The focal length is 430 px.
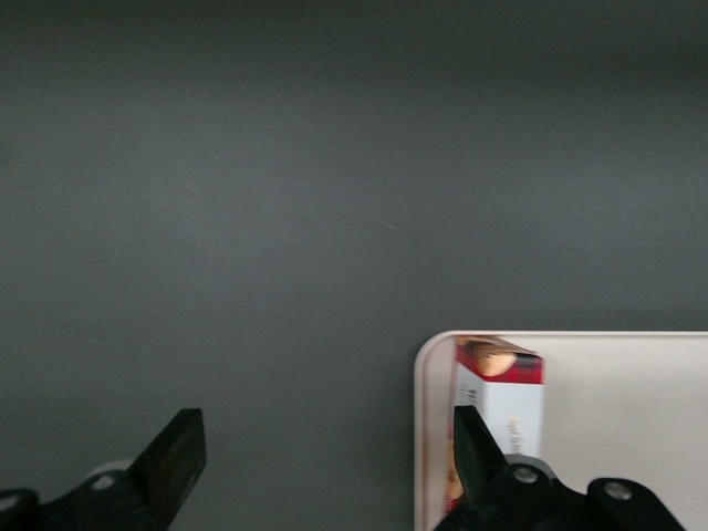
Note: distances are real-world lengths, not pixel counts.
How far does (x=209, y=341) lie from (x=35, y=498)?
26.8cm

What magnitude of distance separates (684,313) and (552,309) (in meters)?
0.122

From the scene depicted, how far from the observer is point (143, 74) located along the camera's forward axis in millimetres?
364

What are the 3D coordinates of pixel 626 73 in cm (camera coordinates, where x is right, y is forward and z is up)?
(23.2, 36.7, 17.0)

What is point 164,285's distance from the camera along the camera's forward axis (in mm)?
362

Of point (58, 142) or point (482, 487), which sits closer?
point (482, 487)

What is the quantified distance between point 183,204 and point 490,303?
10.85 inches

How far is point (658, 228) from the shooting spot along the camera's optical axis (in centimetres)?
37.2

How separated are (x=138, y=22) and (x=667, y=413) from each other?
586 millimetres

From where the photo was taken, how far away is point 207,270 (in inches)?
14.24

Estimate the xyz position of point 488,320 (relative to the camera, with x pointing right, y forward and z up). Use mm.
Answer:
(114, 373, -43)

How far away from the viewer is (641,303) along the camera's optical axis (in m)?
0.381

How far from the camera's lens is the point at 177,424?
0.430 feet

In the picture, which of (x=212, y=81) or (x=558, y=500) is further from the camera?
(x=212, y=81)

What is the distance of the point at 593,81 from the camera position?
365 mm

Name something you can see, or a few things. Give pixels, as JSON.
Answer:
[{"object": "red cookie box", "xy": [502, 387]}]

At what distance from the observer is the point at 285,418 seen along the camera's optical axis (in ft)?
1.252

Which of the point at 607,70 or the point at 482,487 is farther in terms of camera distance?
the point at 607,70
